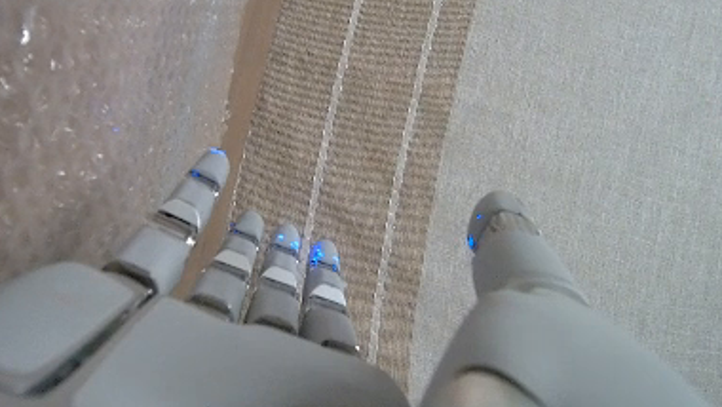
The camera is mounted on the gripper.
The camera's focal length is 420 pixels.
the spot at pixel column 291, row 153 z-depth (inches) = 22.5
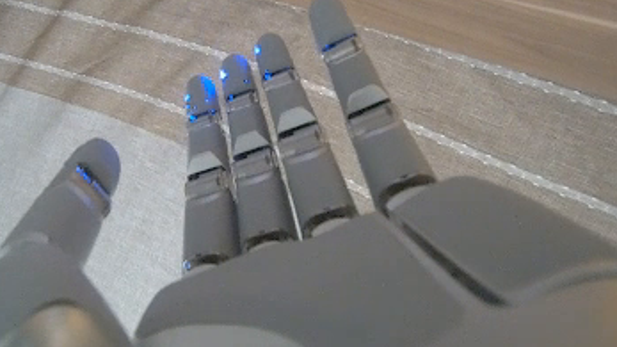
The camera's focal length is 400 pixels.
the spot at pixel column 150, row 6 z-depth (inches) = 27.2
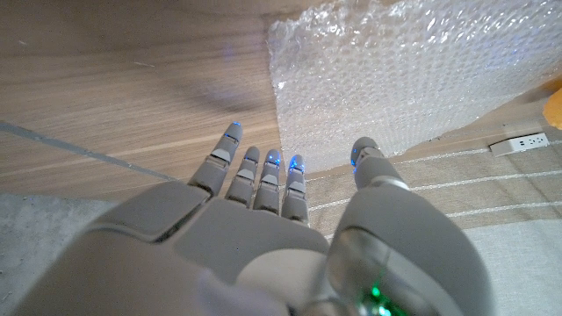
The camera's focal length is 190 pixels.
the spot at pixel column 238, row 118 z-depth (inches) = 9.5
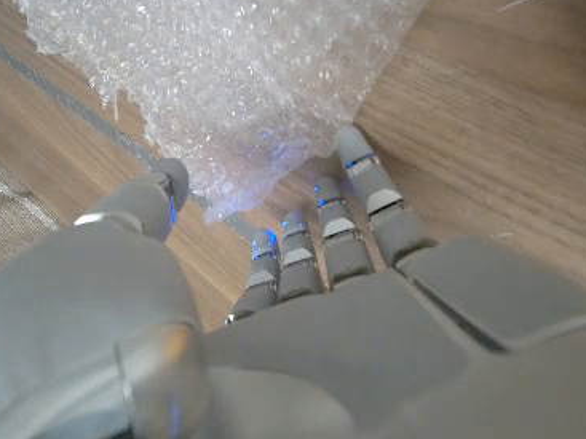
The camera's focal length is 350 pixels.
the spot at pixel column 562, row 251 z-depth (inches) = 6.4
